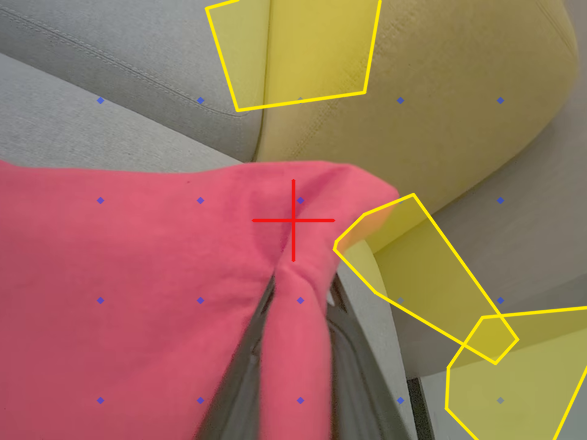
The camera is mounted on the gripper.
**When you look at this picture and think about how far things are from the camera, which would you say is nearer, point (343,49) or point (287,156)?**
Point (343,49)

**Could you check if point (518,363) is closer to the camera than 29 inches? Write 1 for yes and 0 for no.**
1

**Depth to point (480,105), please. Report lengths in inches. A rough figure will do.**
15 inches

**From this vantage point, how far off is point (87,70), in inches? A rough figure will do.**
15 inches

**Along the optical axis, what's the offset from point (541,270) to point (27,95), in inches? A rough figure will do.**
-6 inches

